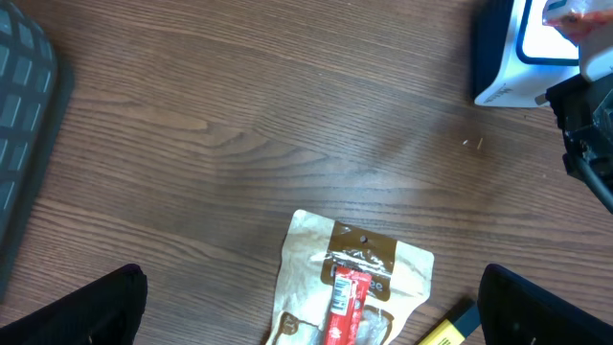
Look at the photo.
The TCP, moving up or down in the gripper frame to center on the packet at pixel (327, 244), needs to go 13.1cm down.
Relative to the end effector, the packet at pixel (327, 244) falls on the right.
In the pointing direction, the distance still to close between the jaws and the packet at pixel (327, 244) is 18.1cm.
